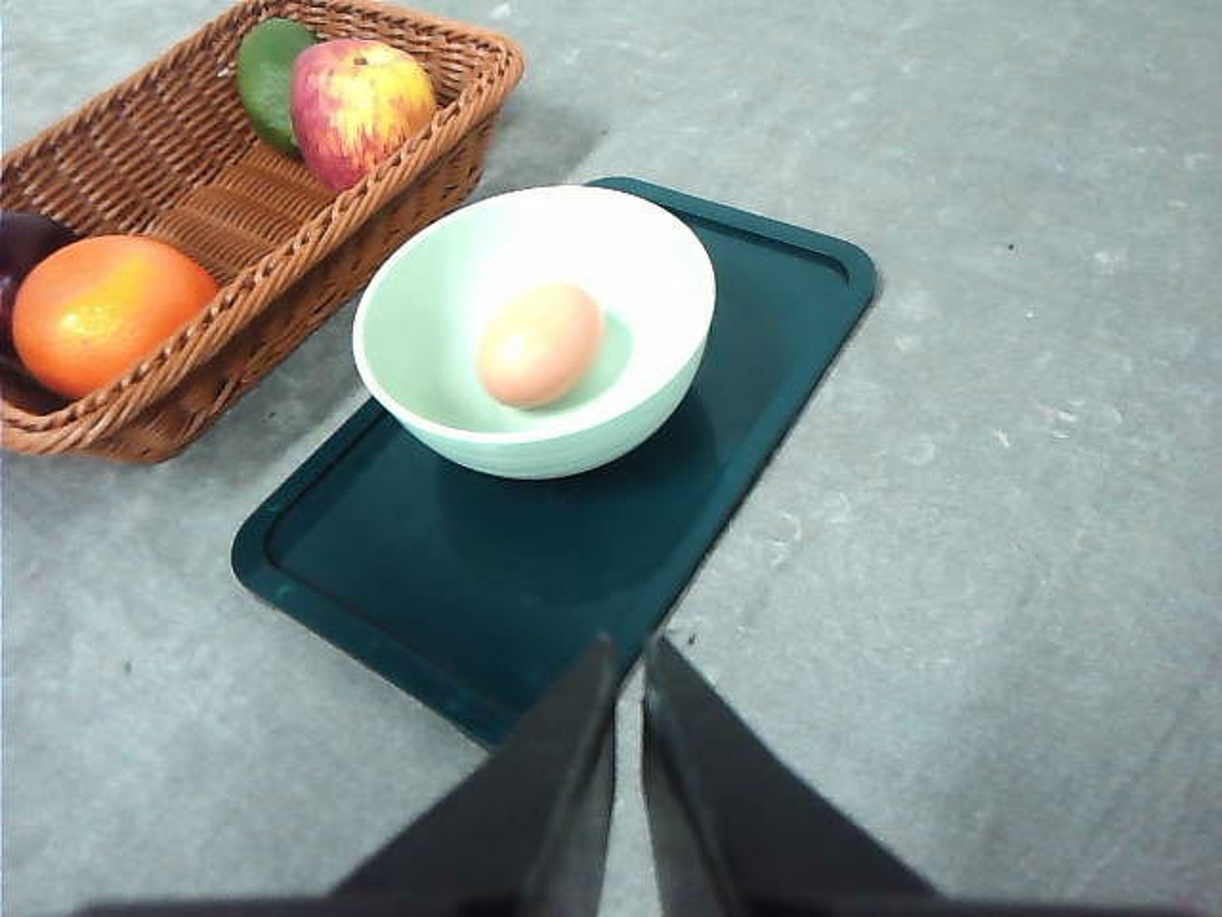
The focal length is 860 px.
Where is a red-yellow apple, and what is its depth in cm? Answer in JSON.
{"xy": [363, 100], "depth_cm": 39.4}
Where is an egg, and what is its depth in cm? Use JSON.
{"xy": [541, 342], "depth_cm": 34.0}
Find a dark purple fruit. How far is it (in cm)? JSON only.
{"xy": [31, 237], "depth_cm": 36.7}
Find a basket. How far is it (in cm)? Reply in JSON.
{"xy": [163, 161], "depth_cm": 45.8}
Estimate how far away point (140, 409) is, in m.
0.313
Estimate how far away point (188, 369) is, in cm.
32.4
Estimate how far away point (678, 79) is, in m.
0.506
